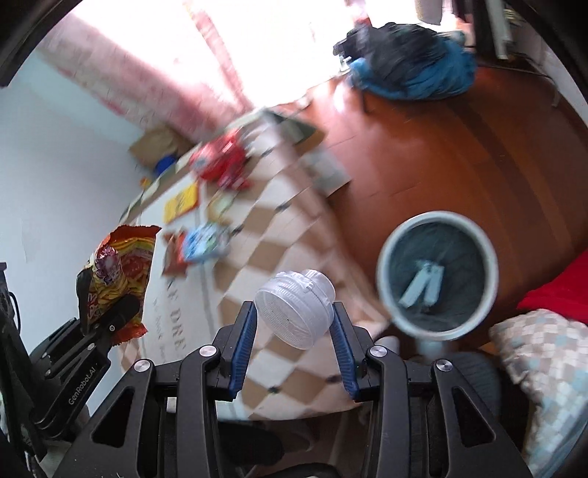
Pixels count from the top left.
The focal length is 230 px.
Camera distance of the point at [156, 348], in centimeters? about 36.5 centimeters
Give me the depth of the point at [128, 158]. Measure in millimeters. about 970 millimeters
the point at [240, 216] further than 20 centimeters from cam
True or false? true
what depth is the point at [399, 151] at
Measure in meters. about 0.730 meters
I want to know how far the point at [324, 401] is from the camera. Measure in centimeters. about 23.2 centimeters
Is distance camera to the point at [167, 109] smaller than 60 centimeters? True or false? false
